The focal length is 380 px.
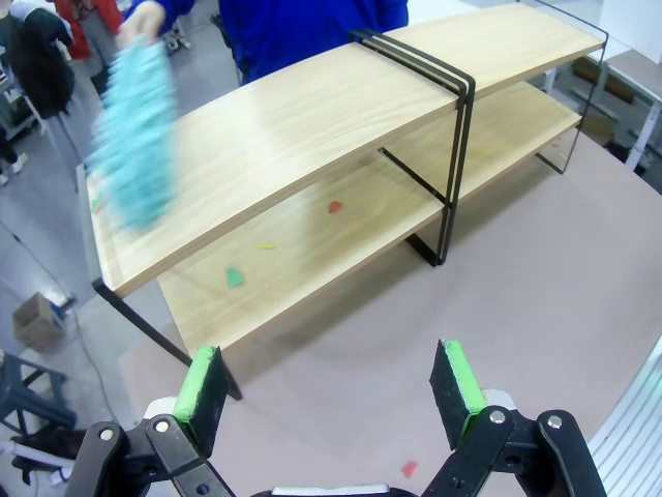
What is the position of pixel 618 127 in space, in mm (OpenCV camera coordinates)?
(1783, -783, 1750)

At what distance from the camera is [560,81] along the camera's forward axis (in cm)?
204.5

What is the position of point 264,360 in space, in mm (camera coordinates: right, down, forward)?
(-108, 173, 585)

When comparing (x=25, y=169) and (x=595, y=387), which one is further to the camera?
(x=25, y=169)

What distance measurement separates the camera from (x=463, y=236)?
0.672m

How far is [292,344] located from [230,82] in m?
2.852

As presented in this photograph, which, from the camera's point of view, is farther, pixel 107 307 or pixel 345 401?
pixel 107 307

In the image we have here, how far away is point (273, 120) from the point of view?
0.375 metres

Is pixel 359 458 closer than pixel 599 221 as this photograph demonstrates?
Yes

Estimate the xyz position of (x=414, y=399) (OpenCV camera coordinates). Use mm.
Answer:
(124, 216, 523)

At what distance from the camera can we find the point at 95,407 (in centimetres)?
138.3

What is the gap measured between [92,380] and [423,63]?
1.832 meters

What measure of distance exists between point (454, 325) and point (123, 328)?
1.610 m

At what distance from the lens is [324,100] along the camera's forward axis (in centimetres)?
38.5

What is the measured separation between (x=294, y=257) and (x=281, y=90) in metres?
0.215

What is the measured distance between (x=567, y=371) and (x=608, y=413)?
4.35 inches

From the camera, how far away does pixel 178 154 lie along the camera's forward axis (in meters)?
0.365

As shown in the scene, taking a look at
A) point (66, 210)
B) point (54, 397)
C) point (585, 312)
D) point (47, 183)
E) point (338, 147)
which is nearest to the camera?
point (338, 147)

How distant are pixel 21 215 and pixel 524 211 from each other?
330.1cm

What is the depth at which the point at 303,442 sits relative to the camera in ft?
1.659

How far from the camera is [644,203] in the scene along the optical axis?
656 millimetres

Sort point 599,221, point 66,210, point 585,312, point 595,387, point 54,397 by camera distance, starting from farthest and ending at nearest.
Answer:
point 66,210, point 54,397, point 599,221, point 585,312, point 595,387

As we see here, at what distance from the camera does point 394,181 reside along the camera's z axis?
0.553 m
